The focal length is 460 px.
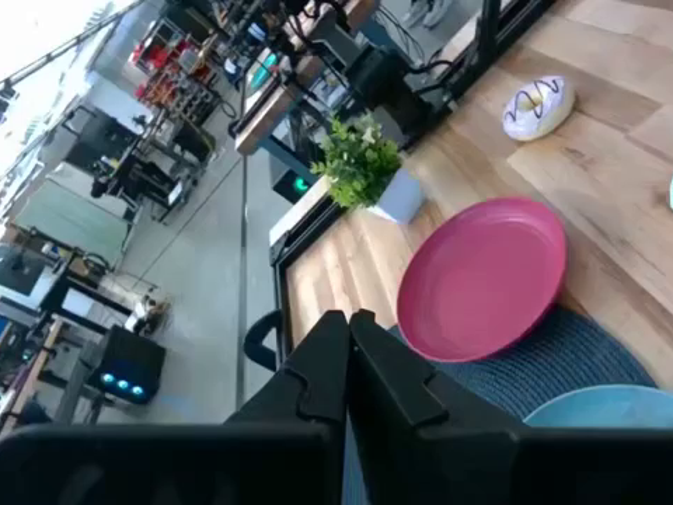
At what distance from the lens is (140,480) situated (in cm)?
3.4

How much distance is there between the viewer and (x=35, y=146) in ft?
15.40

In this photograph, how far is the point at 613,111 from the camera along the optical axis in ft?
1.65

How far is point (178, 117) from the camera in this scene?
5576mm

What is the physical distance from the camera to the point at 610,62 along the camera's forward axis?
54.1cm

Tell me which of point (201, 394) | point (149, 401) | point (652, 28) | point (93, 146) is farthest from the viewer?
point (93, 146)

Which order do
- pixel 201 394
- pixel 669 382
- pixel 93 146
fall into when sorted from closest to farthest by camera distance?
pixel 669 382, pixel 201 394, pixel 93 146

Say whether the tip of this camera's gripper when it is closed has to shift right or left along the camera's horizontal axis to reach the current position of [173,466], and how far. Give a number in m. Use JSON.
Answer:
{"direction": "left", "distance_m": 0.016}

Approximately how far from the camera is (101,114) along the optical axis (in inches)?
204.61

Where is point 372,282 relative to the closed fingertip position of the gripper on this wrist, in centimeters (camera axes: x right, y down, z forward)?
(4.7, 2.4, 55.4)

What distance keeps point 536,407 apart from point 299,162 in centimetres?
173.5

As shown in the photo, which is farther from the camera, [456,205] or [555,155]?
[456,205]

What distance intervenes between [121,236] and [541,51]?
214.84 inches

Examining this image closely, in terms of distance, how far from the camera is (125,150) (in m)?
5.43

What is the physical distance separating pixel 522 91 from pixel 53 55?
5.58 m

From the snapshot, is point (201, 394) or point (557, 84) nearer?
point (557, 84)

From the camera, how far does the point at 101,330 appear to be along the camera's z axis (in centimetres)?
392.1

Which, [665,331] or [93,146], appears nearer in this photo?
[665,331]

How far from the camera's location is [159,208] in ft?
18.97

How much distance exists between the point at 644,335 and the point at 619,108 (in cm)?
26.3

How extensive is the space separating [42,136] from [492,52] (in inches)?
215.00

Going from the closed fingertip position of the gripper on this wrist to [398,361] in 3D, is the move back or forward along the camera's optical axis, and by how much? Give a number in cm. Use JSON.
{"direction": "back", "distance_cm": 3.2}

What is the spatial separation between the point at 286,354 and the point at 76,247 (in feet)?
15.61

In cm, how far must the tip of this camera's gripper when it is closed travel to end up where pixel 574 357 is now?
35.0

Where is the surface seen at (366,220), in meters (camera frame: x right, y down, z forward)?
(0.049, -0.052, 0.762)

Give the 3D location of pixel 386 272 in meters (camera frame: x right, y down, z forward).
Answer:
(0.069, 0.029, 0.650)

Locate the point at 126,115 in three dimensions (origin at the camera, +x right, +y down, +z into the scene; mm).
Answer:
(-2500, -1628, 5260)
